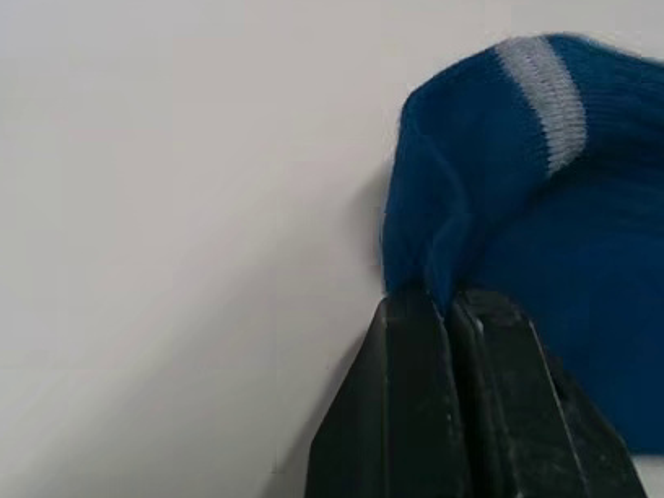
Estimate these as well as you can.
Q: Say how far pixel x=371, y=275 is from pixel x=282, y=389. Use cm. Tell me briefly.
A: Close to 2.3 cm.
Q: In this photo, does pixel x=451, y=347 lie less than 19 cm from the point the shot was taken from?
A: Yes.
Q: Work out how far pixel x=629, y=217 is from the camera's viewpoint. Use cm. Tell me briefly.
A: Depth: 10.8 cm.
Q: Find the distance between pixel x=371, y=275 and the camera. Use cm. Tell me briefly.
A: Its depth is about 10.4 cm.
Q: Find the distance between pixel x=282, y=389 and the camera. Use cm. Tell me briefly.
A: The camera is 9.3 cm from pixel x=282, y=389.
Q: How far from the camera would you say pixel x=409, y=218 is? Use cm. Tell me briefly.
A: It's about 10.1 cm away.
Q: Estimate depth: pixel x=161, y=464. Use cm. Tell me briefly.
A: Depth: 8.6 cm.
